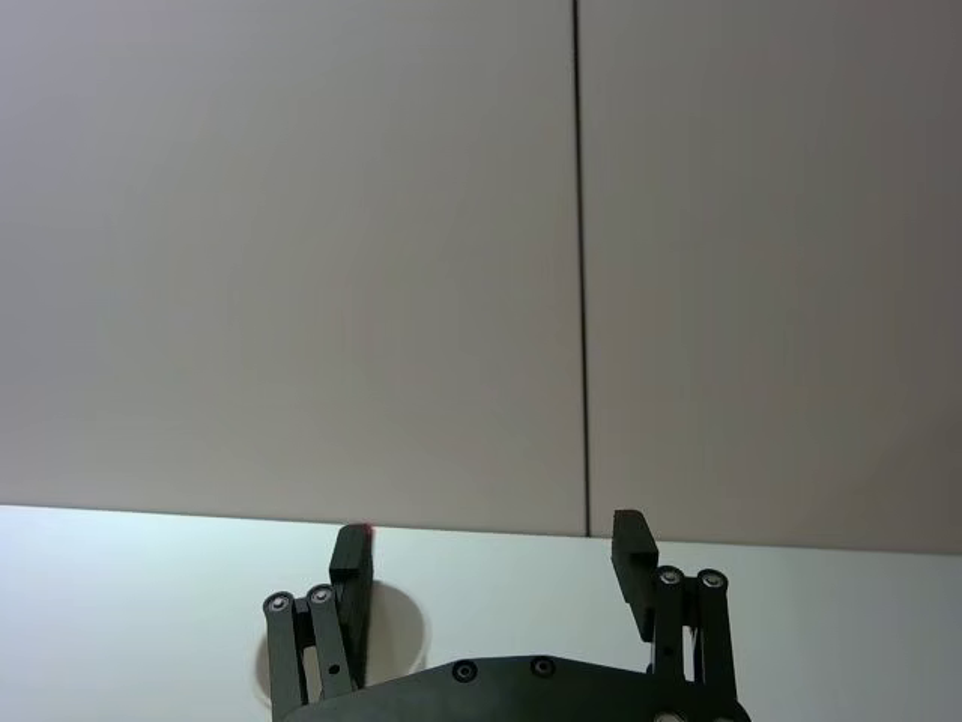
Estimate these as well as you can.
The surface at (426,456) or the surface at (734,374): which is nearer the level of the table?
The surface at (426,456)
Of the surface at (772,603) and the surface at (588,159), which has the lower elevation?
The surface at (772,603)
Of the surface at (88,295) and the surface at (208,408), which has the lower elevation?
The surface at (208,408)
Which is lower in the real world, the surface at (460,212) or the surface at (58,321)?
The surface at (58,321)
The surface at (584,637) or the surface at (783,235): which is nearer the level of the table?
The surface at (584,637)
